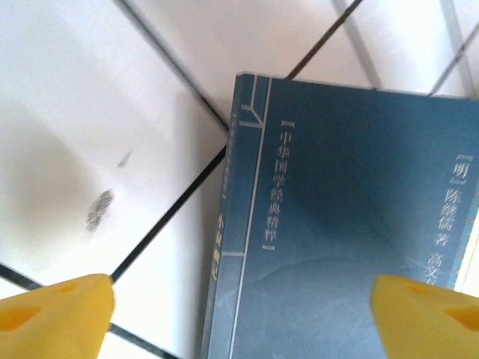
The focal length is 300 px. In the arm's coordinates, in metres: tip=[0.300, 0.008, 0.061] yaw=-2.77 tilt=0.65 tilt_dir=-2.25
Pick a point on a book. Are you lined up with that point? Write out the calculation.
Book: at (349, 187)
Where the gripper would land if lowered vertically: (207, 261)
Gap right in the picture ≈ 0.044 m
Gap up in the picture ≈ 0.029 m
Picture right, in the arm's axes = (cos(yaw), sin(yaw)) = (cos(-2.77), sin(-2.77)) = (-0.932, -0.363)
Picture up, in the arm's axes = (-sin(yaw), cos(yaw)) = (0.363, -0.932)
Move = gap right × picture right + gap up × picture up = 0.044 × (-0.932, -0.363) + 0.029 × (0.363, -0.932) = (-0.030, -0.043) m
Target = tip + move = (0.300, 0.008) + (-0.030, -0.043) = (0.270, -0.035) m
Distance to move = √((-0.030)² + (-0.043)²) = 0.052 m
Lined up (within 0.02 m)? 0.052 ≥ 0.02, so no
